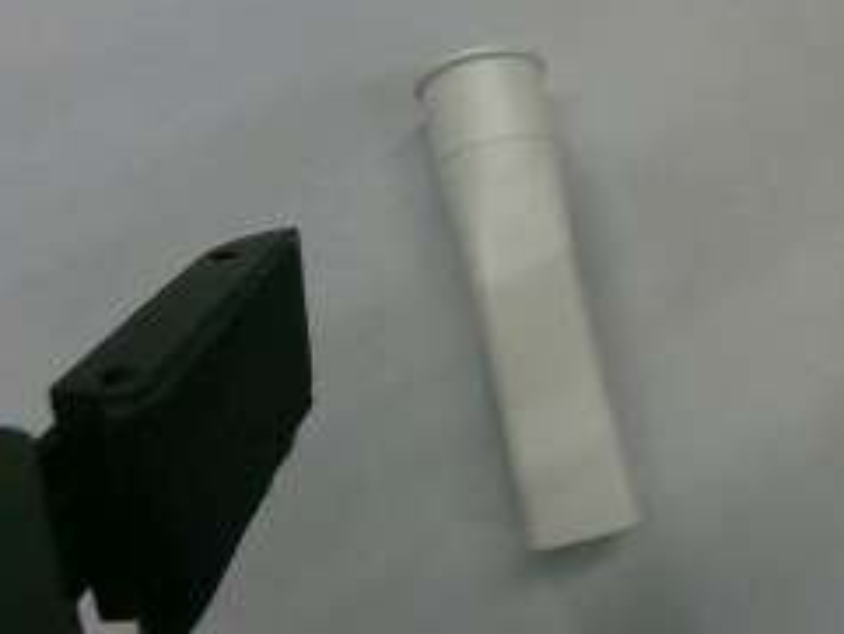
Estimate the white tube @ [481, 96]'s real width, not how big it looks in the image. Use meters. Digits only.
0.019
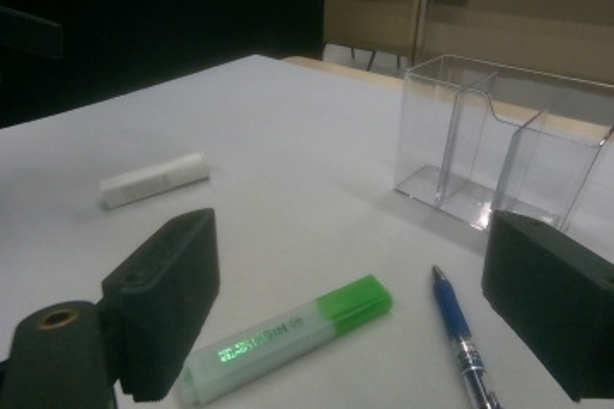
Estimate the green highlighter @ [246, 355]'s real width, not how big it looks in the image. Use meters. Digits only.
0.023
